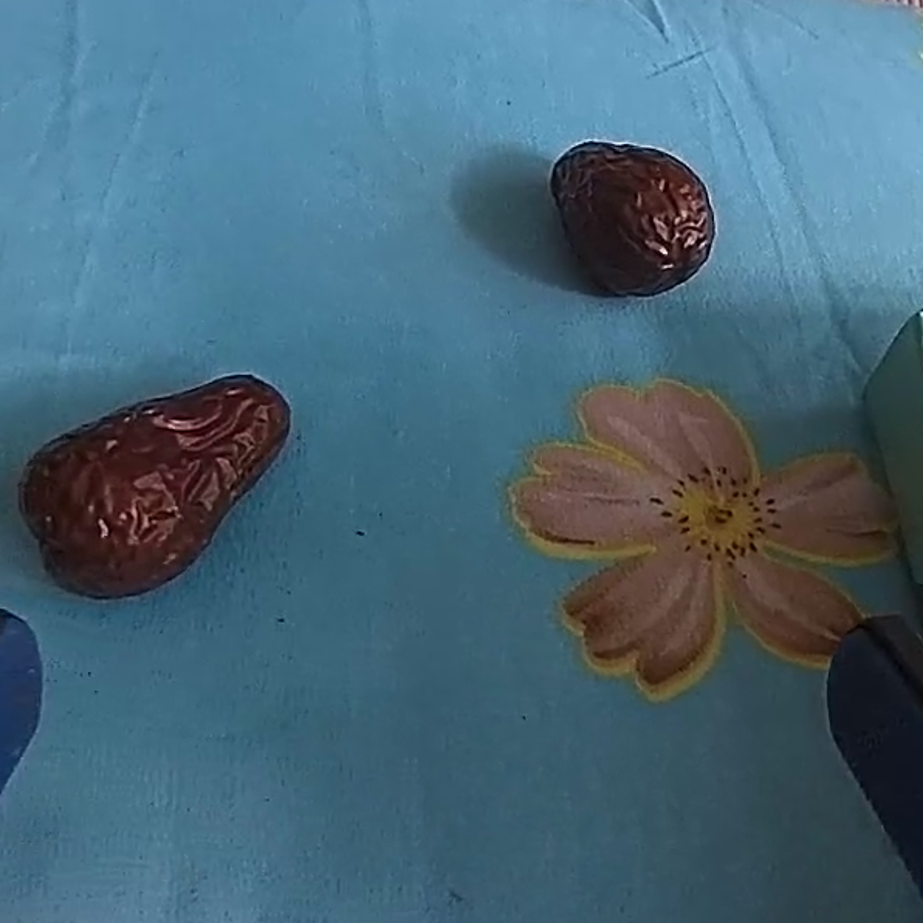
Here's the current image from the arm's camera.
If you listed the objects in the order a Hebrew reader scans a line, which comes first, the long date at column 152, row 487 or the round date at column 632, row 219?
The round date.

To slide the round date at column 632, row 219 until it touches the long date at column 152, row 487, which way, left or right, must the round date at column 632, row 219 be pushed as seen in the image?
Left.

